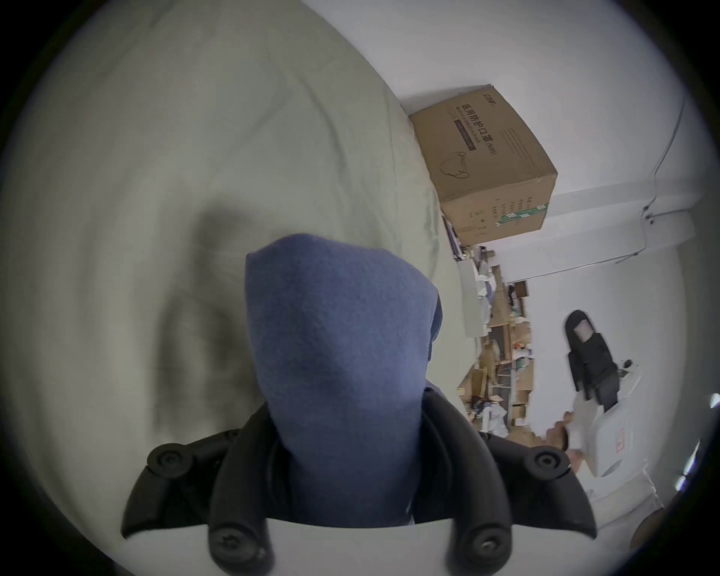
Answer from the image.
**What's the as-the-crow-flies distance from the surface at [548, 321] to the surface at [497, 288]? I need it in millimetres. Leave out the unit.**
1765

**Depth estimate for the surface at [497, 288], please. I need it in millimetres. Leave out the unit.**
1555

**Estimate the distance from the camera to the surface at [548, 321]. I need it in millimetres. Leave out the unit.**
2267

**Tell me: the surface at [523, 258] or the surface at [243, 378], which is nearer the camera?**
surface at [243, 378]

